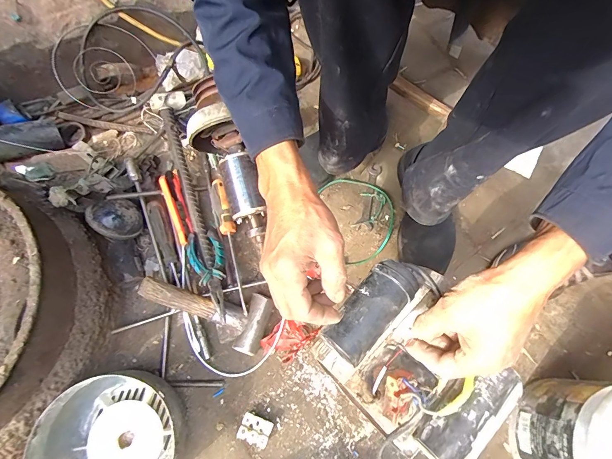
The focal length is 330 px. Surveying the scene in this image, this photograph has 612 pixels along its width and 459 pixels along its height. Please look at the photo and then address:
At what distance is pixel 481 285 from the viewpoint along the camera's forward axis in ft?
0.94

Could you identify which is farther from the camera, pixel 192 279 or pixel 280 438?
pixel 192 279

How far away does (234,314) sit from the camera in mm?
515

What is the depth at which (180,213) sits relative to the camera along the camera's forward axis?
565mm

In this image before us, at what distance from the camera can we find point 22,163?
2.005 ft

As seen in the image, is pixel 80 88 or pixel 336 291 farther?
pixel 80 88

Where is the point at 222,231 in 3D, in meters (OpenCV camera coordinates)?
(-0.146, 0.004, 0.575)

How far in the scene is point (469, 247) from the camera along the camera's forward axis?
619 mm

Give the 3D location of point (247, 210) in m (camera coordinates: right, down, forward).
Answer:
(-0.096, -0.032, 0.546)

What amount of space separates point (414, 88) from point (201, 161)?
0.46m

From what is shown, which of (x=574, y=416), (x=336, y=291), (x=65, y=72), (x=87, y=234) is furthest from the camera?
(x=65, y=72)

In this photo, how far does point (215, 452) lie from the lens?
1.594 feet

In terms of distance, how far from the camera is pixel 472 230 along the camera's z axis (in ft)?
2.08

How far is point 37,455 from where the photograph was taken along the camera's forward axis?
41.5 cm

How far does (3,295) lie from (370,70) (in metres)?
0.56

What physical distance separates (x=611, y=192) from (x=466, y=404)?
0.23 meters

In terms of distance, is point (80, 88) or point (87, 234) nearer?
point (87, 234)

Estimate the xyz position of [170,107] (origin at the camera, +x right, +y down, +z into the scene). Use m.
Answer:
(-0.261, -0.236, 0.637)

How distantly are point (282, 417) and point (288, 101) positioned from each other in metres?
0.45

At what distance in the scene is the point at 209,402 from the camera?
508 mm

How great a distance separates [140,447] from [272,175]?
0.44 metres

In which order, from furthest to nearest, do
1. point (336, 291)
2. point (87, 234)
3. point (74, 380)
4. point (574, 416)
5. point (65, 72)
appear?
point (65, 72) → point (87, 234) → point (74, 380) → point (574, 416) → point (336, 291)

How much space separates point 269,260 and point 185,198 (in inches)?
13.28
